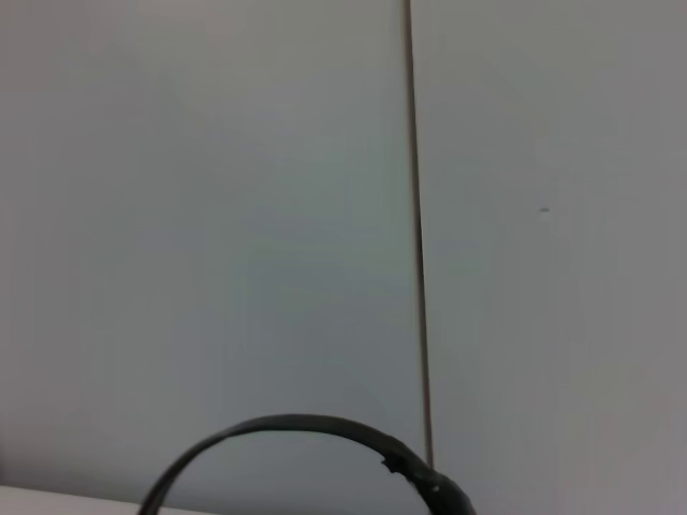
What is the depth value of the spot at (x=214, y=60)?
46.0cm.
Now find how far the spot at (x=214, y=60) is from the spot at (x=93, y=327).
23.2cm.
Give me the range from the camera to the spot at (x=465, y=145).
40.4cm.
